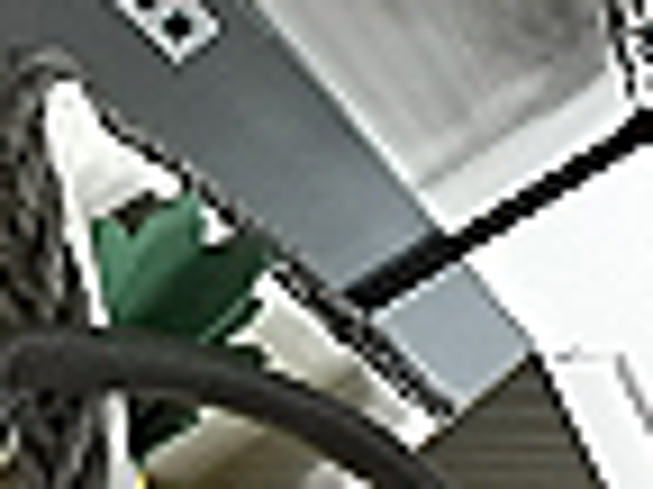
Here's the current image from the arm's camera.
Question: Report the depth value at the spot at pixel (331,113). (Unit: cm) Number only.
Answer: 57.8

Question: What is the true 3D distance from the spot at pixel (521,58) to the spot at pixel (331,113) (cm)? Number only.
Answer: 19.0

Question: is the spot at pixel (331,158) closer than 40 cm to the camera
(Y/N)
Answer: N

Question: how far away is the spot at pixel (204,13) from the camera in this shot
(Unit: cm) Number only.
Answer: 46.8

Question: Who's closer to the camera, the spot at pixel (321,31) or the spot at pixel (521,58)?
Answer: spot at pixel (321,31)

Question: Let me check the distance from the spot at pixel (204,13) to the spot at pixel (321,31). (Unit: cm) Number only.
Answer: 13.1

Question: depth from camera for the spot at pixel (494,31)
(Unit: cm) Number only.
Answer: 63.6

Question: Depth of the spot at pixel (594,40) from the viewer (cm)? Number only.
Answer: 68.2

